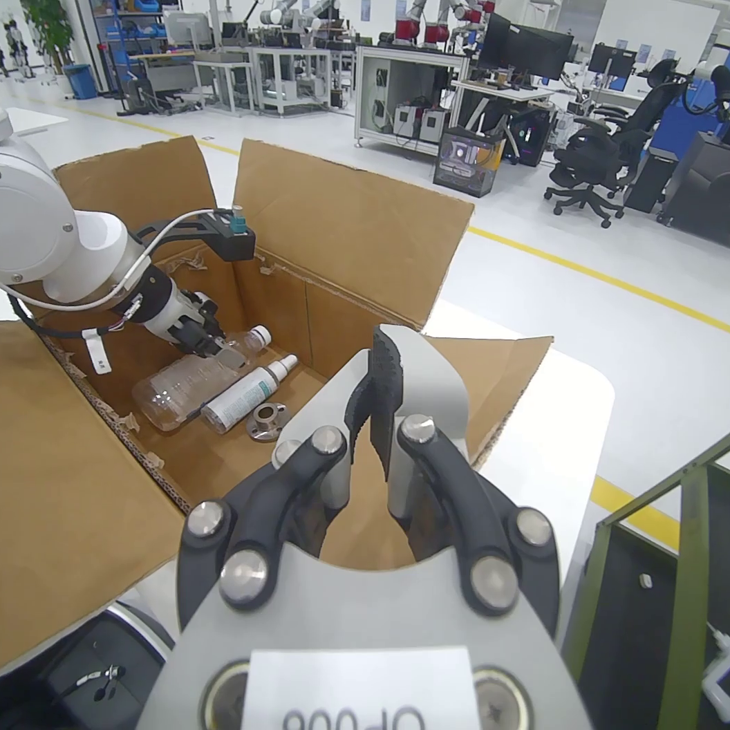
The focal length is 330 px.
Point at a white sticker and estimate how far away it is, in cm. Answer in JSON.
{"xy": [95, 345], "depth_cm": 24.8}
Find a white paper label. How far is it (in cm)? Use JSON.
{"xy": [393, 688], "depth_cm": 4.6}
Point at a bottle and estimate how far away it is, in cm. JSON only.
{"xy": [172, 396], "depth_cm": 39.8}
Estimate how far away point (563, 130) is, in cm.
370.5
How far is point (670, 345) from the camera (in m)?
1.575
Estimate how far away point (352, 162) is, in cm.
306.8
